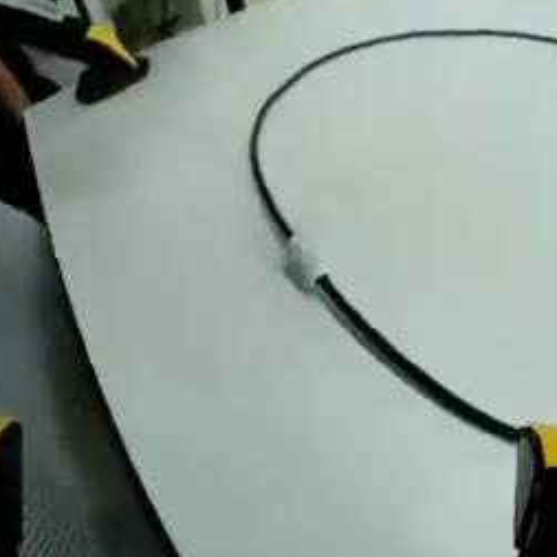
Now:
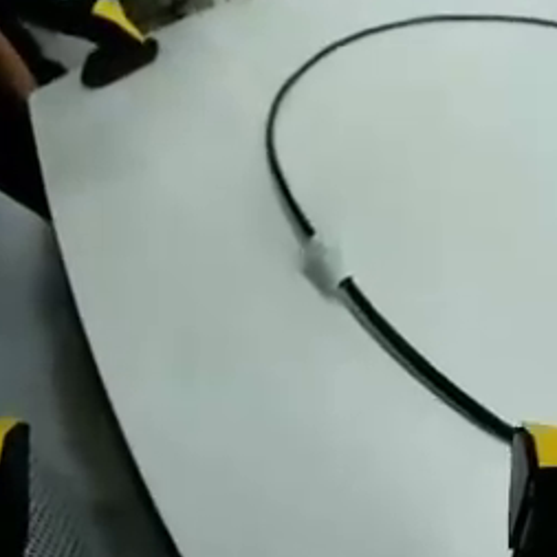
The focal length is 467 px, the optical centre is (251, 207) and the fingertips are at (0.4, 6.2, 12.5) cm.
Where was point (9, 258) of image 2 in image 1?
[5, 261]
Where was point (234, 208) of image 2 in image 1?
[220, 217]
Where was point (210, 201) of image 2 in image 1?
[196, 209]
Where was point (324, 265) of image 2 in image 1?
[302, 265]
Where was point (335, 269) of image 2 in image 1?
[312, 267]
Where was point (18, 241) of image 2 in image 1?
[14, 244]
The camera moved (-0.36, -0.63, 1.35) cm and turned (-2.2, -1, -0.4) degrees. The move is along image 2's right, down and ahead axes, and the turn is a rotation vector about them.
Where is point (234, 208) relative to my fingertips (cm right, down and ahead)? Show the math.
Same point in image 1: (220, 217)
Lens distortion: small
Corrected for the turn = (220, 217) rotated by (2.2, 1, 0.4) degrees = (228, 199)
Disparity in y = 199 - 208 = -9 px, too small to triangulate
Depth: about 31.3 cm
Right of the camera = (x - centre x) * depth / focal length = (234 - 251) * 31.3 / 467 = -1.1 cm
Down from the camera = (y - centre y) * depth / focal length = (208 - 207) * 31.3 / 467 = 0.1 cm
From the fingertips = (right, down, depth) - fingertips = (-1.1, 0.1, 31.3) - (0.4, 6.2, 12.5) = (-1.5, -6.1, 18.8) cm
Would closing now pinch that exact spot? no
